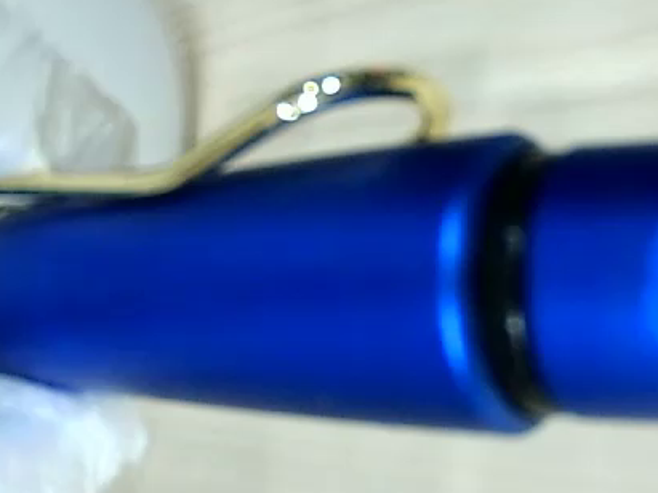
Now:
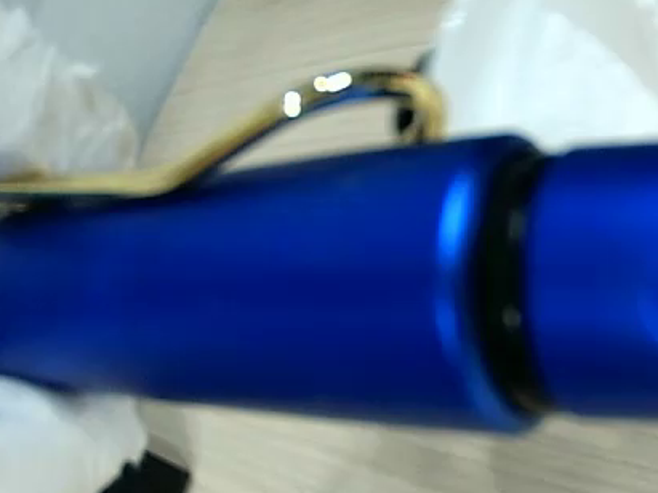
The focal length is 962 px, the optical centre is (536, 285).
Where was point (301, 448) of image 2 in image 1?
out of view
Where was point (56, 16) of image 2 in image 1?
out of view
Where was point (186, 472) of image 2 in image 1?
out of view
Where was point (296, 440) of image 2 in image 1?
out of view
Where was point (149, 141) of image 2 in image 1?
out of view
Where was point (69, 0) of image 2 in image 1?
out of view
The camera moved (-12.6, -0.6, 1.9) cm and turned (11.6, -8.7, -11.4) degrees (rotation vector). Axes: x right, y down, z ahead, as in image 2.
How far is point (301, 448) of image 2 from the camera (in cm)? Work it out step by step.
In image 1: out of view, so can't triangulate
Depth ≈ 24.0 cm
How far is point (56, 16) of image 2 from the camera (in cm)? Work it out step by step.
In image 1: out of view, so can't triangulate
Depth ≈ 36.6 cm
